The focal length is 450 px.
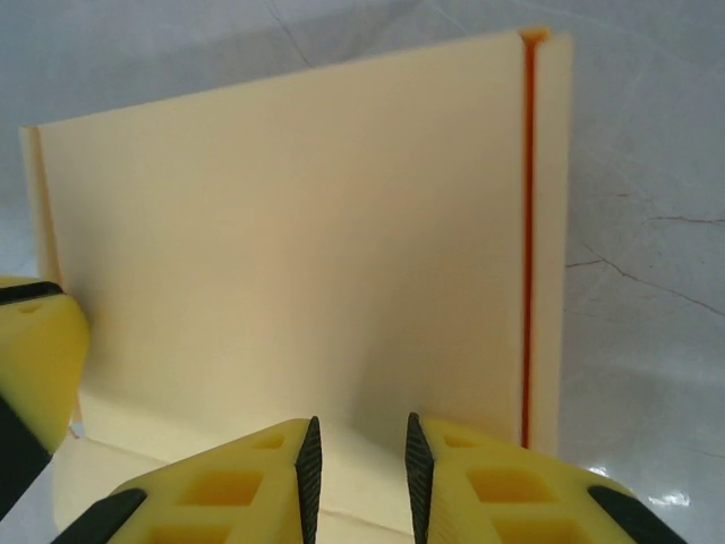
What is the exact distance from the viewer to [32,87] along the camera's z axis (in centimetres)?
19.8

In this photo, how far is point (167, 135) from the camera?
11.1cm

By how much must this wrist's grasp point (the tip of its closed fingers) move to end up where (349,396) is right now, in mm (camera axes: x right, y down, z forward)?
(-3, -9, 4)

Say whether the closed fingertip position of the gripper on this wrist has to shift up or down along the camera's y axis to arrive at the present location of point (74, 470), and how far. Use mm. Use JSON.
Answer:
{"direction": "down", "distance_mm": 29}

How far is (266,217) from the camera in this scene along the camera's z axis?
0.100m

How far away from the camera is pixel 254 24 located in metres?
0.150

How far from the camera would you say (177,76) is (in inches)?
6.51

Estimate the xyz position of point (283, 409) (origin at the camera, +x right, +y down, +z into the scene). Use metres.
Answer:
(-0.017, 0.032, 0.105)

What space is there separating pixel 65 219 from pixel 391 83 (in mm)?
106

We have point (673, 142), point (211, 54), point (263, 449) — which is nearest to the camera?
point (263, 449)

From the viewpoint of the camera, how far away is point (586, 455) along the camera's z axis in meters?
0.126

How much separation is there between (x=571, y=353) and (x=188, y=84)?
15.9cm

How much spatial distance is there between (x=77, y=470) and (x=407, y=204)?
139 millimetres

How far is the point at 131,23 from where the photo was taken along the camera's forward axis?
17.1 cm

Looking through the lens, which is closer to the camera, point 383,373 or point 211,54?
point 383,373

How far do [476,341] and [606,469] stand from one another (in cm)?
7.6

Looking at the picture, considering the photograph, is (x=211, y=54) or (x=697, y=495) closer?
(x=697, y=495)

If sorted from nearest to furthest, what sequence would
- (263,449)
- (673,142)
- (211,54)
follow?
(263,449)
(673,142)
(211,54)

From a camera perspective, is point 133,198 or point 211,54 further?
point 211,54

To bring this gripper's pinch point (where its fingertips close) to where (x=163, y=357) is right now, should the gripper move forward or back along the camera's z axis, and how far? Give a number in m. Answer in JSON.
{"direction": "forward", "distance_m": 0.027}

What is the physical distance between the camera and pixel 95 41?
0.179m

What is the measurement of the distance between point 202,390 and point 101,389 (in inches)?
1.63

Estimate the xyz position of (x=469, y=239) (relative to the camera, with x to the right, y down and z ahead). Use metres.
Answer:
(0.021, -0.006, 0.082)

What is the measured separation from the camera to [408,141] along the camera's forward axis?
0.084 metres

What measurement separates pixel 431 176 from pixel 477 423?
0.157ft

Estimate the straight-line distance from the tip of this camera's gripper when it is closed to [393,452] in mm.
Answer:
8

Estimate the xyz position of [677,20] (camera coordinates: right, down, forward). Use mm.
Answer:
(76, -60, 105)
